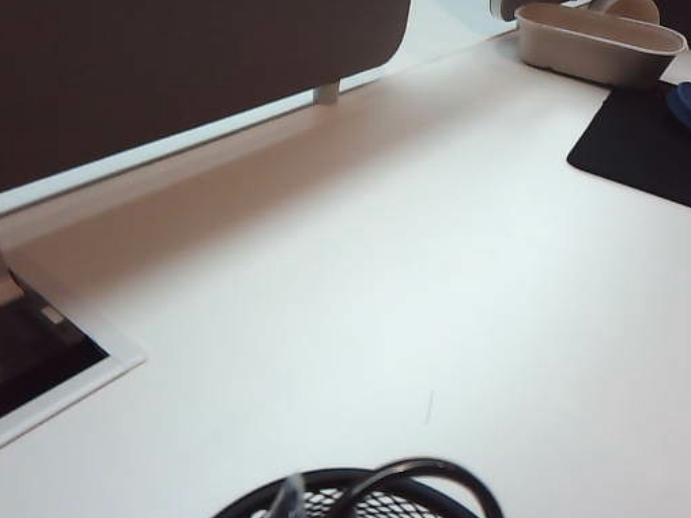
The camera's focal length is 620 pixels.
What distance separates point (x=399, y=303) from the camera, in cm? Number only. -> 36.2
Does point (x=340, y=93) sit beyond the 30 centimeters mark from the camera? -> Yes
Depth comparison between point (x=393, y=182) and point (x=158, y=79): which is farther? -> point (x=393, y=182)
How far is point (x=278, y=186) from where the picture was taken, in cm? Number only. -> 45.1
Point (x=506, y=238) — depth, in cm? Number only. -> 42.9
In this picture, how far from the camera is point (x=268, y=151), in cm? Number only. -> 49.3
